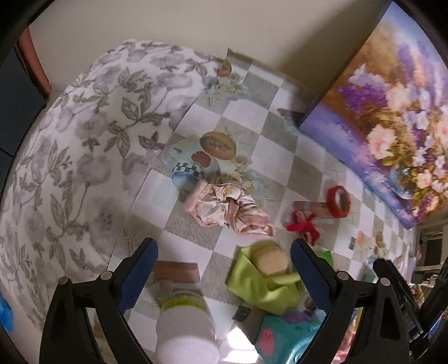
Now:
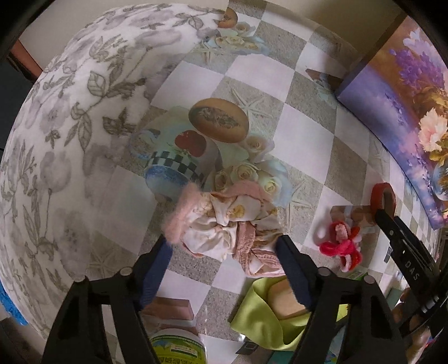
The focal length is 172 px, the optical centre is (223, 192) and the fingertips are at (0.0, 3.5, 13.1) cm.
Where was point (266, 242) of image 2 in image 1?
[246, 210]
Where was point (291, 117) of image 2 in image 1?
[263, 144]
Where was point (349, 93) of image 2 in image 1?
[307, 123]
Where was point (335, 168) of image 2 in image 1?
[295, 176]
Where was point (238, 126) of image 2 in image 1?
[230, 150]
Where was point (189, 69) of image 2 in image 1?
[199, 110]
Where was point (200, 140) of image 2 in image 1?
[206, 157]
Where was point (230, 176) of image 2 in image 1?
[225, 179]
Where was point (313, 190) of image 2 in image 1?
[279, 190]
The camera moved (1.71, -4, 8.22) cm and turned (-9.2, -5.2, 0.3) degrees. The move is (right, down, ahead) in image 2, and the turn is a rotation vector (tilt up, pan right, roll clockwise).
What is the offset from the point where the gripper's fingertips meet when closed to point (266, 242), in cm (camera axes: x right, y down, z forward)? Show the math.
Match in image 1: (246, 210)
Lens distortion: small
Without the rotation = (246, 210) rotated by (9.2, 5.2, -0.3) degrees = (262, 182)
Parallax in y = 182 - 242 = -60 px
Pixels from centre = 182 - 192 = -10 px
Depth = (focal length × move down - pixels from centre × move ahead) / parallax = (172 × (-4) - (-10) × 8.22) / (-60) = (-688 - (-82.2)) / (-60) = -605.8 / (-60) = 10.1 cm
Right of the camera ≈ 2.7 cm
Down from the camera ≈ 3.1 cm
Offset = (right, down, depth) - fingertips = (2.7, 3.1, 10.1) - (0.0, 3.5, 13.1) = (2.7, -0.4, -3.0) cm
Would closing now pinch that exact spot? maybe
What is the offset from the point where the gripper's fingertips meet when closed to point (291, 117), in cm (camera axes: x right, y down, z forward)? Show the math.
Match in image 1: (263, 144)
Lens distortion: too large to triangulate
Depth by eye ≈ 14.8 cm
Right of the camera ≈ 6.6 cm
Down from the camera ≈ -7.4 cm
Offset = (right, down, depth) - fingertips = (6.6, -7.4, 14.8) - (0.0, 3.5, 13.1) = (6.6, -10.9, 1.7) cm
Would closing now pinch that exact spot? no
